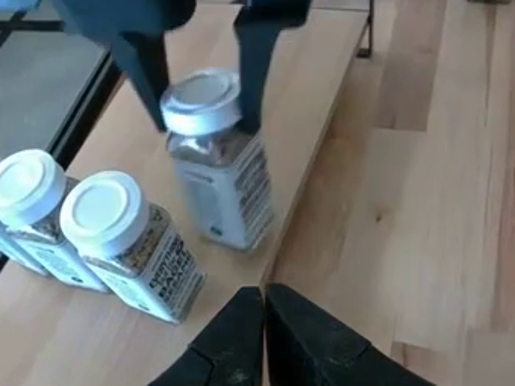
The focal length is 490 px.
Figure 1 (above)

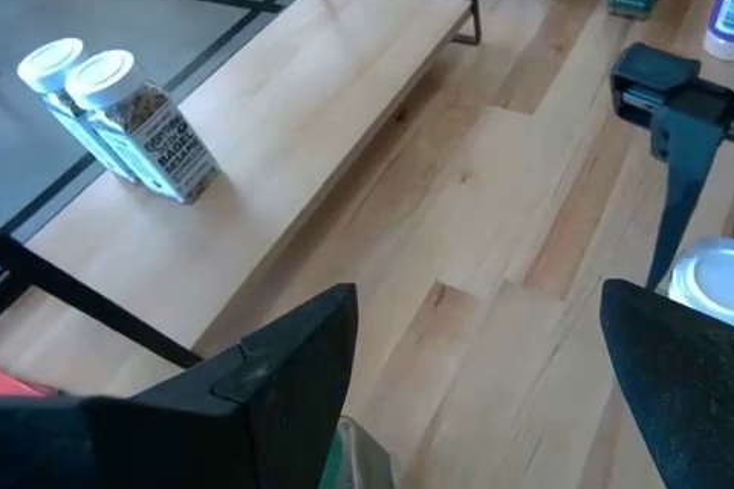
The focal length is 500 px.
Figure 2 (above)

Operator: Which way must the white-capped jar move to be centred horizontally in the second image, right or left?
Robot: right
